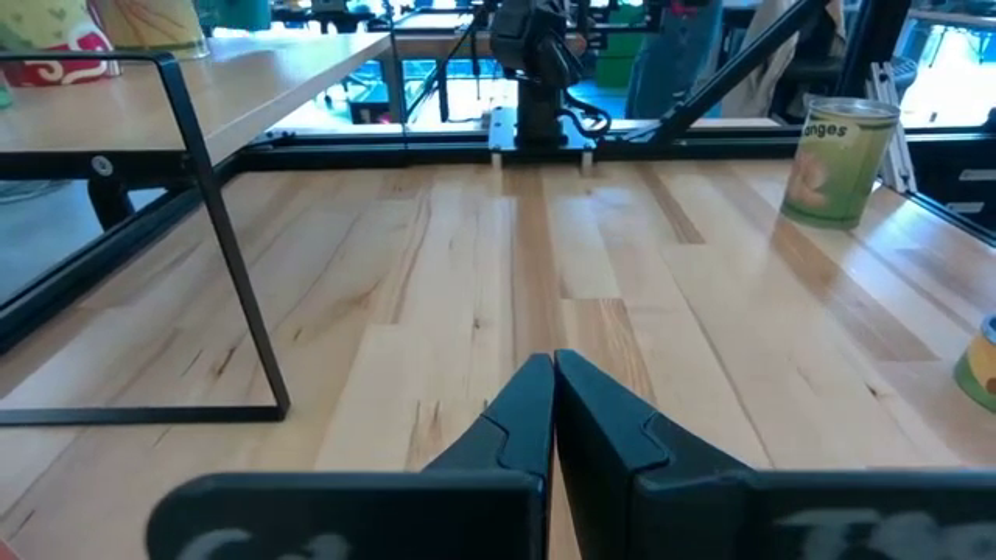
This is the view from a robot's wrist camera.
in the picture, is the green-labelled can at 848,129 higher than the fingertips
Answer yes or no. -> yes
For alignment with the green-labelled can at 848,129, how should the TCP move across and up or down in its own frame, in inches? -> right: 10.5 inches; up: 1.4 inches
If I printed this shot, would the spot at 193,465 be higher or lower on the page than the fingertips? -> lower
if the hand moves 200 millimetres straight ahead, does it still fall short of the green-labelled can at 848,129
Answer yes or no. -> yes
